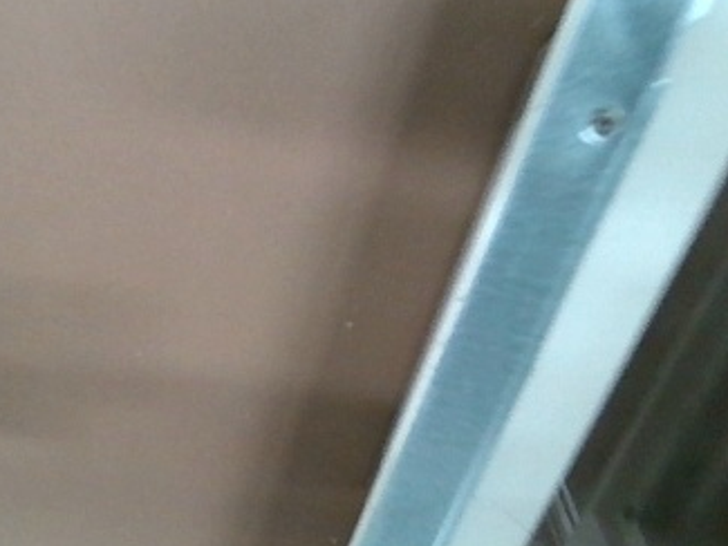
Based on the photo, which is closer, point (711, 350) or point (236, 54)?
point (236, 54)

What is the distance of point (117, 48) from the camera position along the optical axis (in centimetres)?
18.2

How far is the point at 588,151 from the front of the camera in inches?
6.81

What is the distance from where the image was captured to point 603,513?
257mm

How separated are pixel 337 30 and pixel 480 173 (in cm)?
4.8

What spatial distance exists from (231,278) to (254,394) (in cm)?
3.5

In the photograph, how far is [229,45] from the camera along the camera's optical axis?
0.609 ft

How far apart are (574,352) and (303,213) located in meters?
0.069

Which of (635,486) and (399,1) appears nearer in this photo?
(399,1)

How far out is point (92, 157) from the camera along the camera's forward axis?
0.192 metres

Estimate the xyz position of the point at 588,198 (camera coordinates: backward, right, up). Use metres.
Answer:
(-0.177, 0.044, 0.015)

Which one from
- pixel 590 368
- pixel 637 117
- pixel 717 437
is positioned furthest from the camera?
pixel 717 437

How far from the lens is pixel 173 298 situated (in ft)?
0.689

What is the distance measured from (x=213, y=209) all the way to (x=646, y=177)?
0.308ft

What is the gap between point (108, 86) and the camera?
0.185m

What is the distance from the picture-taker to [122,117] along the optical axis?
0.189 m

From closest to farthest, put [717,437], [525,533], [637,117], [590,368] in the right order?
[637,117], [590,368], [525,533], [717,437]

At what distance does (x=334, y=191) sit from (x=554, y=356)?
62 mm

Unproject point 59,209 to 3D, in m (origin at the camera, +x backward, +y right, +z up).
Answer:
(-0.196, -0.071, 0.015)

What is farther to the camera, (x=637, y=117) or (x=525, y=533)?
(x=525, y=533)

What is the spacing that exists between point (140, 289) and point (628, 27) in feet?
0.400

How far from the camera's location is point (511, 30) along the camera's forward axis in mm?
193

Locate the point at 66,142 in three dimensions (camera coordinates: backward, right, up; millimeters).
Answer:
(-189, -67, 30)
